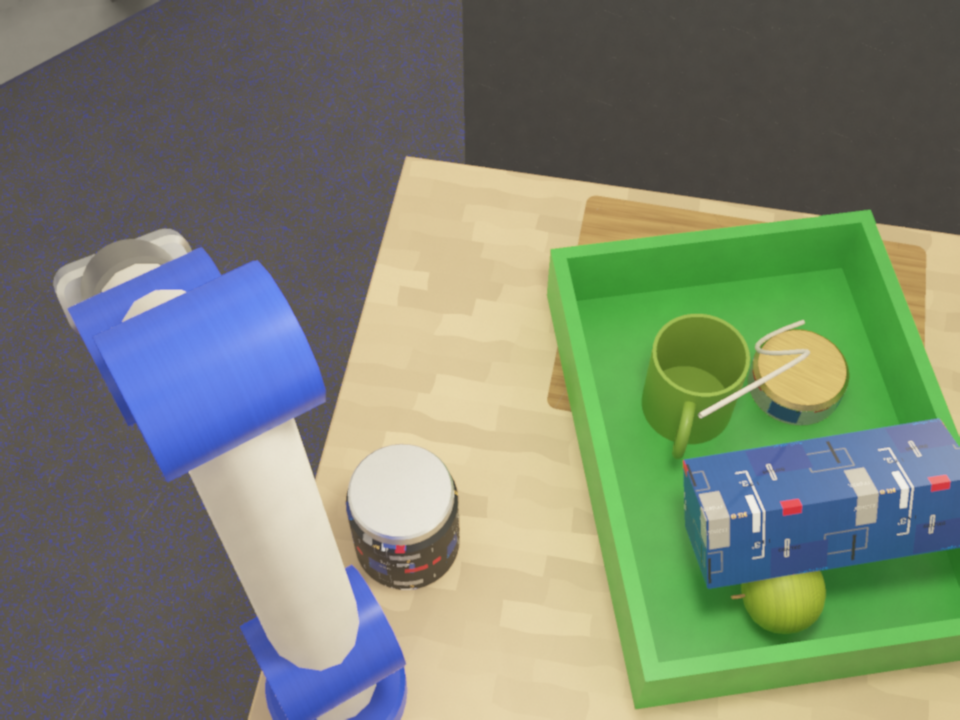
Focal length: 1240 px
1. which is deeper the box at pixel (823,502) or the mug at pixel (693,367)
the mug
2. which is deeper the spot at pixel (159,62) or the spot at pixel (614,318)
the spot at pixel (159,62)
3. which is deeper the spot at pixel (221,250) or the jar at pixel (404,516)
the spot at pixel (221,250)
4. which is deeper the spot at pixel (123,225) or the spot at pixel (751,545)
the spot at pixel (123,225)
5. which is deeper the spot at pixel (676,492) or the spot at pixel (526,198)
the spot at pixel (526,198)
